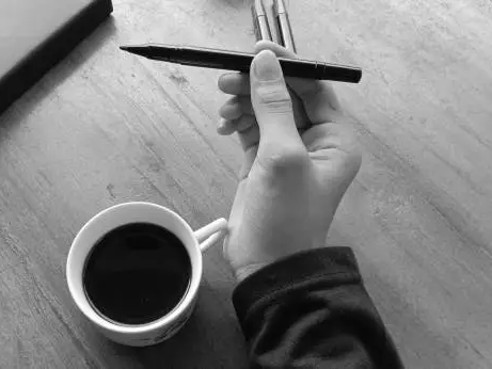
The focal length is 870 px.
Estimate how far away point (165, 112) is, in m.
0.613
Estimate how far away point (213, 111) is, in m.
0.614
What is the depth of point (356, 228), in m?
0.567
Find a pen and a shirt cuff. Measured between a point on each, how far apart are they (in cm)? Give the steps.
Pen: at (244, 61), depth ≈ 54.2 cm
Shirt cuff: at (296, 276), depth ≈ 51.0 cm
Gap in the image plane ≈ 13.4 cm
Depth gap = 54.2 - 51.0 = 3.2 cm
Distance = sqrt(gap in the image plane^2 + depth gap^2) = sqrt(13.4^2 + 3.2^2) = 13.8 cm
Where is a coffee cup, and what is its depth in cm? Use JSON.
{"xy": [139, 270], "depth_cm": 51.8}
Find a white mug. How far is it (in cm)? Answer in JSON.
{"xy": [164, 222], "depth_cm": 52.0}
